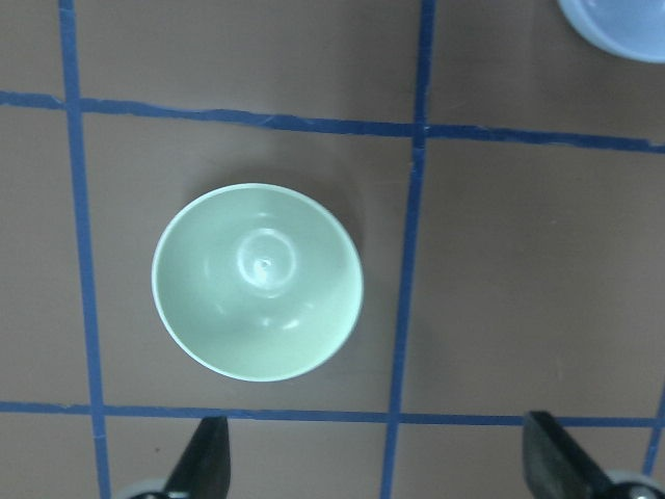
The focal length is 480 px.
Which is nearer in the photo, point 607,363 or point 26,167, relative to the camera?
point 26,167

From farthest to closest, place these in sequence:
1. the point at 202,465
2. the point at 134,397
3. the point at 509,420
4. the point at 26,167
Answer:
the point at 509,420
the point at 134,397
the point at 26,167
the point at 202,465

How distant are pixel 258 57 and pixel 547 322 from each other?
303 millimetres

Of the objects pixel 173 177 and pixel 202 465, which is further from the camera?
pixel 173 177

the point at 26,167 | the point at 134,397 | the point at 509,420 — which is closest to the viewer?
the point at 26,167

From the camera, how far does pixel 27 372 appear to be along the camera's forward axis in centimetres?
37.5

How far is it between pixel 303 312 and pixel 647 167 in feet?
0.93

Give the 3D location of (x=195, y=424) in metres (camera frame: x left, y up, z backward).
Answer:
(0.115, -0.143, -0.399)

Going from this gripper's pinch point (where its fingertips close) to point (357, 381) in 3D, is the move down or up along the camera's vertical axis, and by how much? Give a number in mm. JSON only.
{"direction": "down", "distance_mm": 49}

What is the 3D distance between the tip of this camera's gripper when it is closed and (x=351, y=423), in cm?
26.4

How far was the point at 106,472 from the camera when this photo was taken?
40.4cm

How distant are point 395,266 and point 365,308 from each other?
41 mm

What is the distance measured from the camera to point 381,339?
39.0 cm

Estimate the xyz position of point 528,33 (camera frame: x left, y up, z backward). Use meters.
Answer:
(-0.135, 0.152, -0.335)

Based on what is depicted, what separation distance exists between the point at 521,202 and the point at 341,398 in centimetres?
21.3

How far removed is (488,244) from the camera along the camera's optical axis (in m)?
0.38

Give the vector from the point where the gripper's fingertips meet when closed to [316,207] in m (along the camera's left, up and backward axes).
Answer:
(0.024, 0.085, -0.145)

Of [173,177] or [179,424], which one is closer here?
[173,177]

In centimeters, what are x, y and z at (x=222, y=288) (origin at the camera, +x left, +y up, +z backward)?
(8.2, -2.7, -35.1)

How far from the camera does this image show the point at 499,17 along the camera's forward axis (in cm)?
33.1

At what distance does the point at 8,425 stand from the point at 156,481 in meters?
0.13

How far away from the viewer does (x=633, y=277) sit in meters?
0.39

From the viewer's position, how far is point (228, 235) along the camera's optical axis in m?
0.34

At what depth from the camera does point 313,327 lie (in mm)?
348

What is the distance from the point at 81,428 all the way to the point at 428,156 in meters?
0.35

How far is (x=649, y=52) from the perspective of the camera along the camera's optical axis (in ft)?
0.96

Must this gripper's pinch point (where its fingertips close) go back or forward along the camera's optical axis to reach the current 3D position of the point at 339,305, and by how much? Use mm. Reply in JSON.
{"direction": "forward", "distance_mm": 175}
